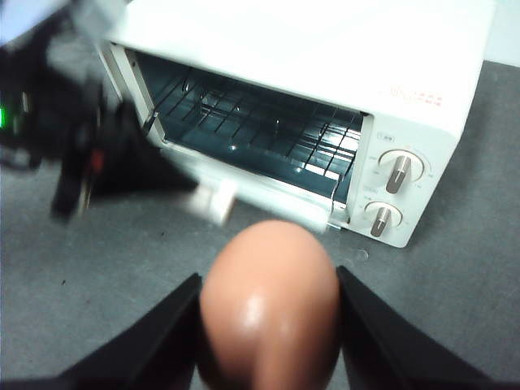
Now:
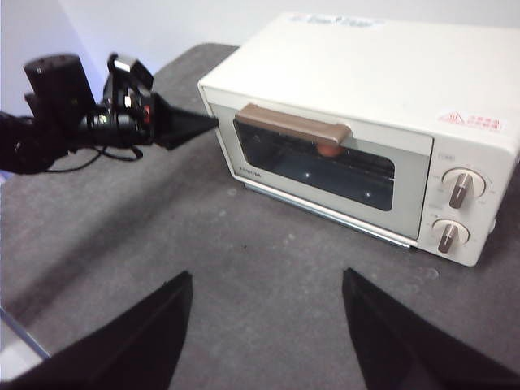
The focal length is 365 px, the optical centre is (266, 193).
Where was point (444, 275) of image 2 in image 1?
[374, 256]
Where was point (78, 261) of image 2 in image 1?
out of view
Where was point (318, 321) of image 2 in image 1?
hidden
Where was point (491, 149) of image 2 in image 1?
[434, 130]
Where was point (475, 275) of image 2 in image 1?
[404, 255]
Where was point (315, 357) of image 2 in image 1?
hidden
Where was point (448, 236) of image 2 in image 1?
[381, 220]
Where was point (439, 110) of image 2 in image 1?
[378, 84]
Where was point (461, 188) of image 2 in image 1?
[399, 173]
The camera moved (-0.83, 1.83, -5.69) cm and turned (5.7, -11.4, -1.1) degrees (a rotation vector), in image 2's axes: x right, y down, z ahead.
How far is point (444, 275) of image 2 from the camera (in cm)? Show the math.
Same point in image 1: (374, 256)
Lens distortion: small
With the camera's turn undone = (374, 256) rotated by (-5.7, 11.4, 1.1) degrees = (461, 305)
Shift in y = 305 - 275 = 30 px
Pixels from centre = 305 - 193 = 112 px
Depth = (focal length · move down - pixels from centre · move ahead) / shift = (365 · 1.83 - 112 · (-5.69)) / 30 = (667.95 - (-637.28)) / 30 = 1305.23 / 30 = 43.5 cm
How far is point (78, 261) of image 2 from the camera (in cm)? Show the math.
Same point in image 1: out of view, so can't triangulate
Depth ≈ 56.6 cm
